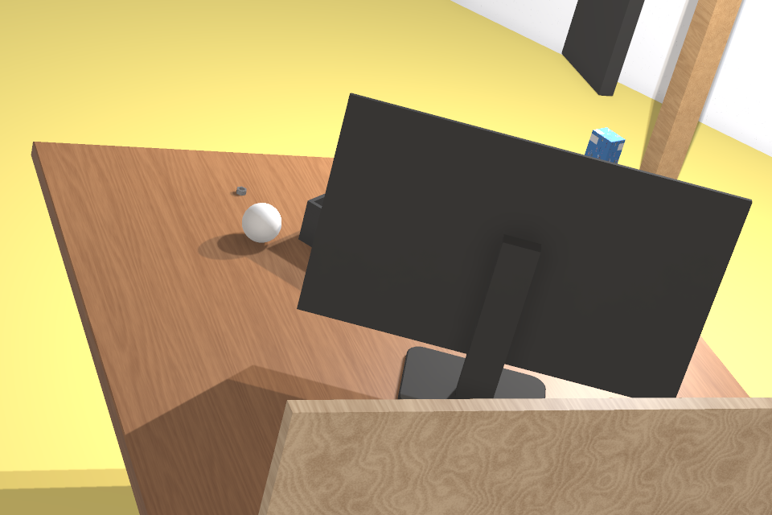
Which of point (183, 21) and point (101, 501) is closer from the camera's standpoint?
point (101, 501)

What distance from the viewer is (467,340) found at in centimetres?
246.3

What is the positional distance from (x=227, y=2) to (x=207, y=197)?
253.3 cm

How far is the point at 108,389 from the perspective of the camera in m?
2.323

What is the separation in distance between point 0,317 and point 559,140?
201.6cm

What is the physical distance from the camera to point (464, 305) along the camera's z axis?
2435 millimetres

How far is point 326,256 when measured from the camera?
242.3 centimetres

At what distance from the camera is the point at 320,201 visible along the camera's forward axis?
9.117ft

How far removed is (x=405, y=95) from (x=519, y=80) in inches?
18.91

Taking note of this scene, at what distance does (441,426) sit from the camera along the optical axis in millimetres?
1669

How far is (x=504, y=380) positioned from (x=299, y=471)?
3.114 feet

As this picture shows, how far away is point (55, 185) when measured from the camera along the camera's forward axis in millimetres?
2759

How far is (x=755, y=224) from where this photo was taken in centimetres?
477.8

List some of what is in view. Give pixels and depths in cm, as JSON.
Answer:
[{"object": "ball", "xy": [261, 222], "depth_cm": 271.4}]

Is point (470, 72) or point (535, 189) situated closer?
point (535, 189)

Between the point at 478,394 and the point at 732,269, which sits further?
the point at 732,269

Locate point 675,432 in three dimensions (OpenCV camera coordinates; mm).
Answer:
(308, 186, 1782)

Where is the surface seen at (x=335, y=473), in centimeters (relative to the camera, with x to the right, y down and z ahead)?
(-5.0, 21.4, 165.7)
